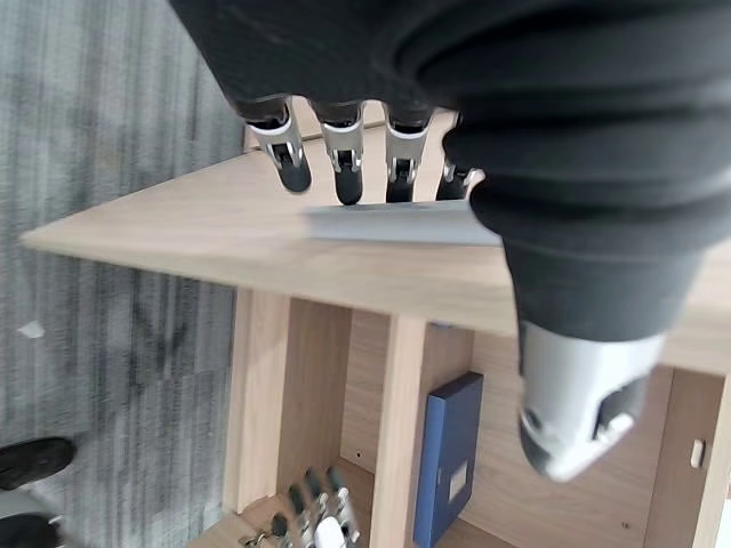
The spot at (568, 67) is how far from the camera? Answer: 4.7 centimeters
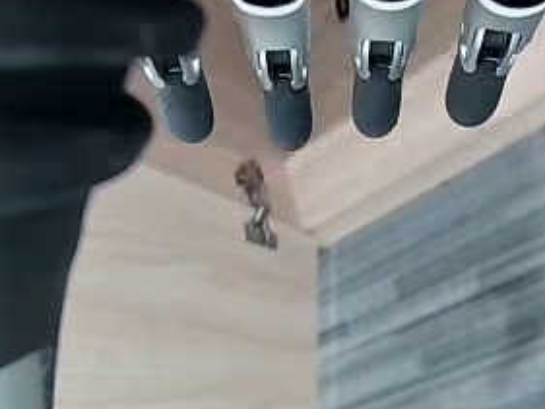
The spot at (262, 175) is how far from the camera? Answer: 68.9 centimeters
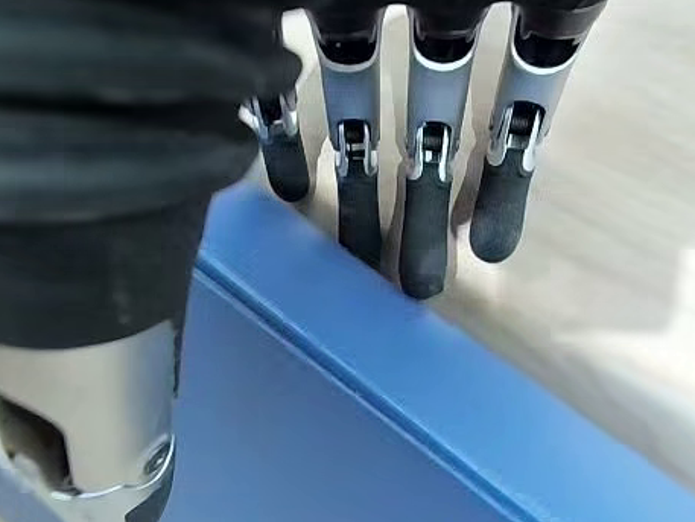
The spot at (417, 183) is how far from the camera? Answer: 12.8 centimeters
